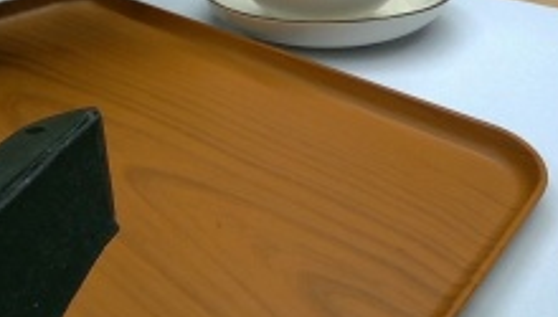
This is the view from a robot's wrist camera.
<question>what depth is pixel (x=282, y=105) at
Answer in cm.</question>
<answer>29.1 cm</answer>
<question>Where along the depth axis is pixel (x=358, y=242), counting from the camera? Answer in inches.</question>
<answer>8.2 in</answer>
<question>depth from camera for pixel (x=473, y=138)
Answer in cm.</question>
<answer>25.0 cm</answer>
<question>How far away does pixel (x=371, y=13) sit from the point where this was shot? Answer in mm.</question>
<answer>344 mm</answer>
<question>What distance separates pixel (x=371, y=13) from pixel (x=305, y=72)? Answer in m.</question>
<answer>0.072 m</answer>
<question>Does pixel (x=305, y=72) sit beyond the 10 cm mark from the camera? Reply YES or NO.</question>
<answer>YES</answer>
